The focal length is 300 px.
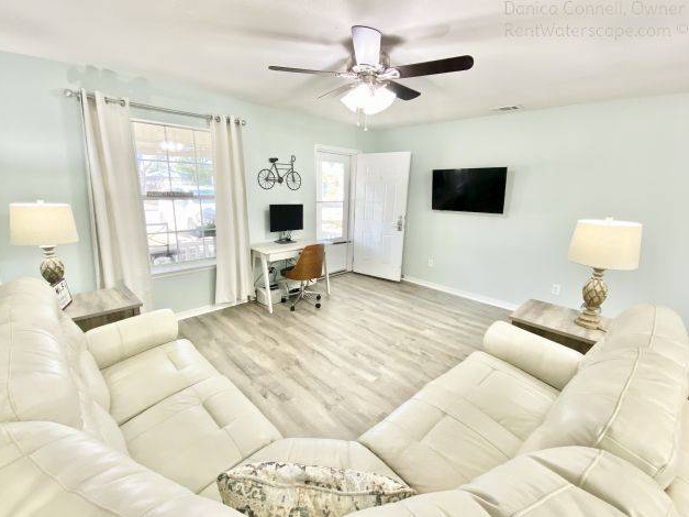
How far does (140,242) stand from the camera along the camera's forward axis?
281 centimetres

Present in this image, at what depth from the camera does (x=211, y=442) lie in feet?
3.81

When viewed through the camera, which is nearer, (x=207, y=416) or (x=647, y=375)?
(x=647, y=375)

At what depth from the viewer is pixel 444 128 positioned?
4.09m

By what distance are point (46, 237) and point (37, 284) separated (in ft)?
1.90

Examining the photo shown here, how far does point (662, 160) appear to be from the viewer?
2805mm

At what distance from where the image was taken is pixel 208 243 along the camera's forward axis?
338 centimetres

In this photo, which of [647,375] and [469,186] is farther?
[469,186]

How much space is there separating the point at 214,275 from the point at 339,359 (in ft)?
5.94

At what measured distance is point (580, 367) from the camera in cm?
134

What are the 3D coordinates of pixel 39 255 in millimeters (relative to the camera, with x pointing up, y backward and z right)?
(23, -2376, -2477)

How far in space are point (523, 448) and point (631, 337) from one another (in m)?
0.63

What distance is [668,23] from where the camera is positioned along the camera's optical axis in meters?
1.62

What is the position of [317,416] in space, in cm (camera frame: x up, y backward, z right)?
(-102, -196, -18)

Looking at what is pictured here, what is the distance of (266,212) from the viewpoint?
3.80m

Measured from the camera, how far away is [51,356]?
964mm

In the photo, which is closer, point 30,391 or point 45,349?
point 30,391

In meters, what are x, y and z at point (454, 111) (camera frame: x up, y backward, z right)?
(1.71, -3.54, 1.27)

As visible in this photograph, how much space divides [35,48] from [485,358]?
3620mm

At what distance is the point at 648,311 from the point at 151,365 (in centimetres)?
240

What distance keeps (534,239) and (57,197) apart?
15.4 ft

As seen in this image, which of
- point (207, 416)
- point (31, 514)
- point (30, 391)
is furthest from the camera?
point (207, 416)

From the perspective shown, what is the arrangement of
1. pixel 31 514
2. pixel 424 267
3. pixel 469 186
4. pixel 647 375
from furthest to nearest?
pixel 424 267, pixel 469 186, pixel 647 375, pixel 31 514
